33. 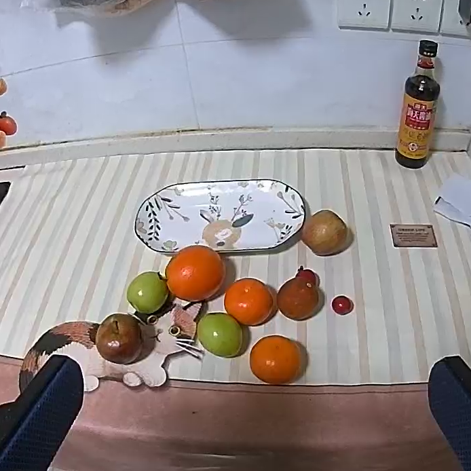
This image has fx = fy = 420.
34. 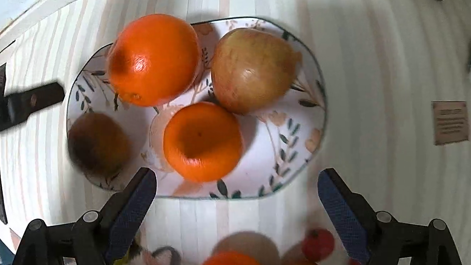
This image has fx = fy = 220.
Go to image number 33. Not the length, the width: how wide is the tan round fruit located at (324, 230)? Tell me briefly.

The tan round fruit located at (324, 230) is approximately 7.0 centimetres in width.

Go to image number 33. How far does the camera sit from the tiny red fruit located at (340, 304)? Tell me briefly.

The tiny red fruit located at (340, 304) has a depth from the camera of 56.3 centimetres.

